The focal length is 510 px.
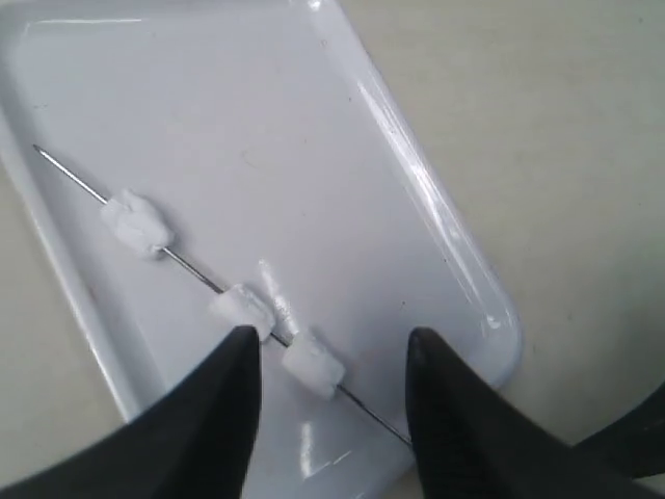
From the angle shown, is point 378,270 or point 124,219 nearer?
point 124,219

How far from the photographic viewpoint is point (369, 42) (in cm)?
32.2

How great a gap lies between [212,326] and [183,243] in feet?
0.123

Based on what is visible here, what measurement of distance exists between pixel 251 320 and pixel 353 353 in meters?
0.056

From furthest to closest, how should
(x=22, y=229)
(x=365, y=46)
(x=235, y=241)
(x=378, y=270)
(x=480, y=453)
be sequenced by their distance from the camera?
(x=365, y=46), (x=378, y=270), (x=235, y=241), (x=22, y=229), (x=480, y=453)

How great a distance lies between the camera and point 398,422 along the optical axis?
0.235 m

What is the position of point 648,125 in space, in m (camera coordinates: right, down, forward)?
(0.267, -0.084, 0.434)

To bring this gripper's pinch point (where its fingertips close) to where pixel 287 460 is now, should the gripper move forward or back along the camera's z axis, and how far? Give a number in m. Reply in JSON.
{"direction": "forward", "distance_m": 0.089}

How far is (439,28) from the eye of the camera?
1.173 feet

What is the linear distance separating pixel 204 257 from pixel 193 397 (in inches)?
5.57

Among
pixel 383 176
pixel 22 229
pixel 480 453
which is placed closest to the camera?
pixel 480 453

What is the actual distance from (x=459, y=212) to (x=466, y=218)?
0.010 metres

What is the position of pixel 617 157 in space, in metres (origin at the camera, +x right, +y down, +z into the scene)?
(0.220, -0.052, 0.396)

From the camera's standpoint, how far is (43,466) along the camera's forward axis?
6.87 inches

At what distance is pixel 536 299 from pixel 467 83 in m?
0.150

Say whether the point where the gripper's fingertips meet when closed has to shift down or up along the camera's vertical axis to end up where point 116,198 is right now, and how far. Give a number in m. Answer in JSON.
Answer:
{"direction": "up", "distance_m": 0.043}

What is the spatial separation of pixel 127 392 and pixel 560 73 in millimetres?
379

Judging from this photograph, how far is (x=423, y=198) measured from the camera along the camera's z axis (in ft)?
0.944

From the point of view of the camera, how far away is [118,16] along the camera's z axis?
0.809 ft

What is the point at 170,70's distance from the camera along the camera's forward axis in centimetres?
24.9

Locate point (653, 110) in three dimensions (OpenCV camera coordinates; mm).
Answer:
(277, -99, 445)

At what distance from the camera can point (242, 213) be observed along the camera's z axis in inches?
9.32

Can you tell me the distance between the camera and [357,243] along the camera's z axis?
25.9 centimetres

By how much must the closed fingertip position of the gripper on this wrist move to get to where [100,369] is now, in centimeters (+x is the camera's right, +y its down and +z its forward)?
(-8.7, 2.1, 7.2)

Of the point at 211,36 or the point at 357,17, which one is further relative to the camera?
the point at 357,17

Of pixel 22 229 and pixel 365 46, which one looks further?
pixel 365 46

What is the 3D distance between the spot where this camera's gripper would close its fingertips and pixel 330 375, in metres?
0.097
